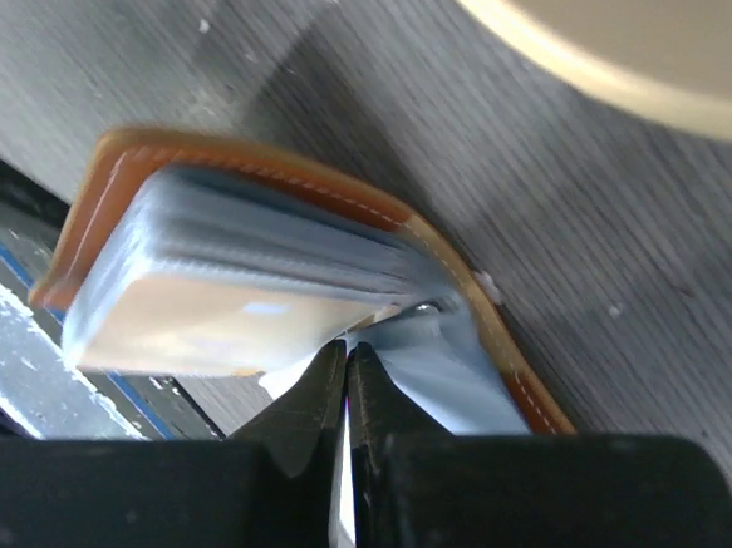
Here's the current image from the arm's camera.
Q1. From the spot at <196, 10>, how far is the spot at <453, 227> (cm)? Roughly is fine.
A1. 7 centimeters

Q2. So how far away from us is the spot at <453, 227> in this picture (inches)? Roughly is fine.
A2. 4 inches

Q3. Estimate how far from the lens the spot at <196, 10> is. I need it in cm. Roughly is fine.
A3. 12 centimeters

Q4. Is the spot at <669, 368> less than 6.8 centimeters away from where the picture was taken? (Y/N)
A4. N

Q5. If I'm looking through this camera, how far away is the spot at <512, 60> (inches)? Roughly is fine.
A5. 3 inches

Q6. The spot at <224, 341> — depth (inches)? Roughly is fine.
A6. 5 inches

